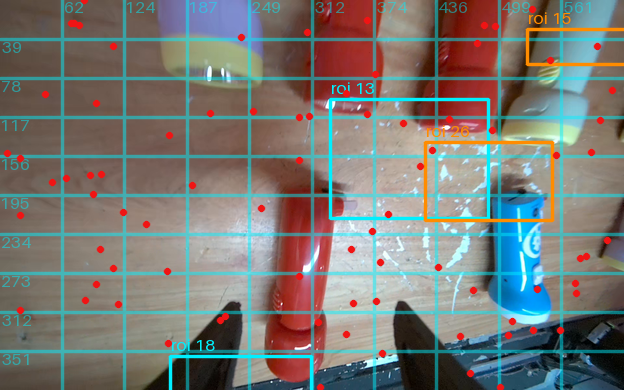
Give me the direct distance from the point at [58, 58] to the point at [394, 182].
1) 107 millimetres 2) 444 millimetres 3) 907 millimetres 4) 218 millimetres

4

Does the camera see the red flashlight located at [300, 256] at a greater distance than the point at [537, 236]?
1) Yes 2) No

2

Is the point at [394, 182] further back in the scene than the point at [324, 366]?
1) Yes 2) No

2

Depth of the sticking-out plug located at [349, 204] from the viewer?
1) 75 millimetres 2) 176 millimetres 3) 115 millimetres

2

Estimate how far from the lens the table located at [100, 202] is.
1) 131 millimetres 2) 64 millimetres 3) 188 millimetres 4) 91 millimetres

1

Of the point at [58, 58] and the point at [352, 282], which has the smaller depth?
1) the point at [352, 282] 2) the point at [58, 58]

2

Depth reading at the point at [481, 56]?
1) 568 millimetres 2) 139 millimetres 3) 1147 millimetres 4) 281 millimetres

2

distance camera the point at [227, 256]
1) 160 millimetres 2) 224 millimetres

1

